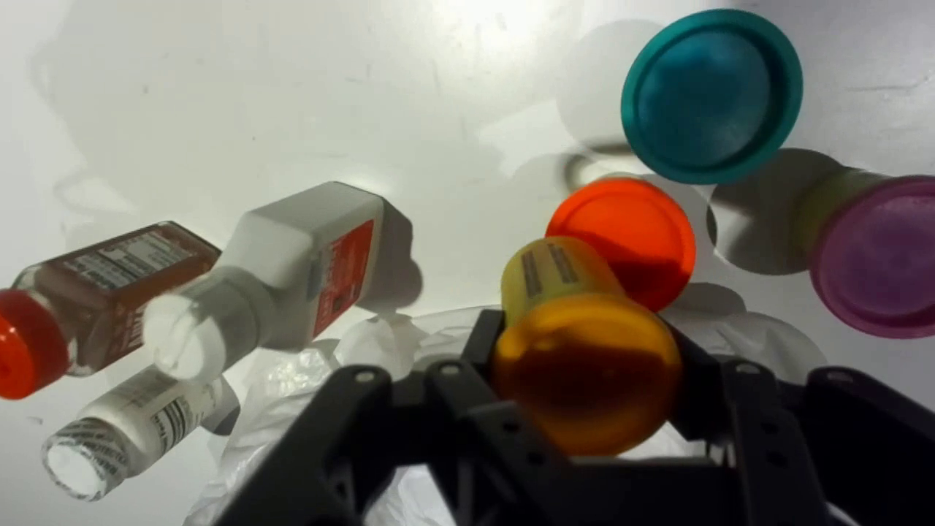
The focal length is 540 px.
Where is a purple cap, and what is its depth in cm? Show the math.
Position in the image: (871, 267)
Edge pixels: (872, 189), (872, 334)
Apparent size = 334 − 189 = 145 px
Real size ≈ 4.6 cm
Depth = focal length × real size ÷ apparent size = 540 × 4.6 ÷ 145 = 17.1 cm
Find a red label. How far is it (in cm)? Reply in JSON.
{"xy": [345, 271], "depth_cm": 23.9}
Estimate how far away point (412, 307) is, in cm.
27.9
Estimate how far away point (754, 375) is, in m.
0.123
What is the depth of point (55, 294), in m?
0.225
